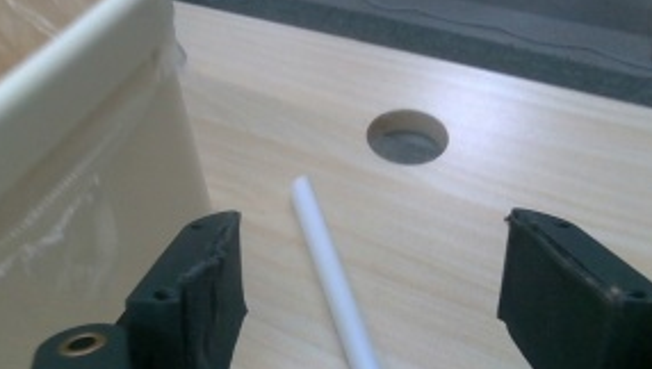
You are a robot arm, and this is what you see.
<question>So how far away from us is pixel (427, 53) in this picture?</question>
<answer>147.1 centimetres</answer>
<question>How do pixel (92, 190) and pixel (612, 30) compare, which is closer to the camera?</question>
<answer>pixel (92, 190)</answer>
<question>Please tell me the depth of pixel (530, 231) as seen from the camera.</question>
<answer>9.0 centimetres</answer>
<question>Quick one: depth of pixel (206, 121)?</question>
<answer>32.4 centimetres</answer>
